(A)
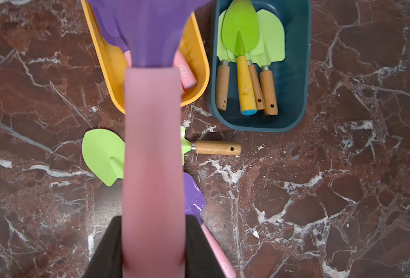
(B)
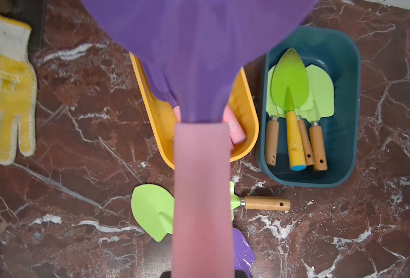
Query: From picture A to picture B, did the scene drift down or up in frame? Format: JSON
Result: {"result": "down"}
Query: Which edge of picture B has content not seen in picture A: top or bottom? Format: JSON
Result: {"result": "top"}
